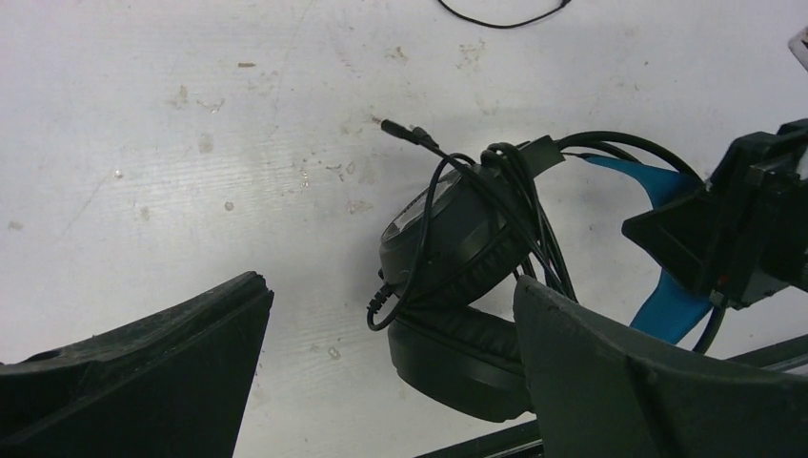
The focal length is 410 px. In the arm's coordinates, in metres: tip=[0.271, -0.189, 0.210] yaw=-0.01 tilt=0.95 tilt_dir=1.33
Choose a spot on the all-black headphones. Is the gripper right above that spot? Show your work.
All-black headphones: at (467, 233)
Where the gripper would land: (324, 260)
Error right in the picture: about 0.057 m
Error up in the picture: about 0.020 m
Picture right, in the arm's axes = (cos(yaw), sin(yaw)) = (cos(-0.01), sin(-0.01)) = (1.000, -0.010)
Picture up, in the arm's axes = (-sin(yaw), cos(yaw)) = (0.010, 1.000)
Move = error right * picture right + error up * picture up = 0.057 * (1.000, -0.010) + 0.020 * (0.010, 1.000) = (0.057, 0.019) m
New position = tip + move = (0.271, -0.189) + (0.057, 0.019) = (0.328, -0.170) m
Distance to move = sqrt(0.057^2 + 0.019^2) = 0.060 m
Lined up (within 0.02 m)? 0.060 >= 0.02, so no
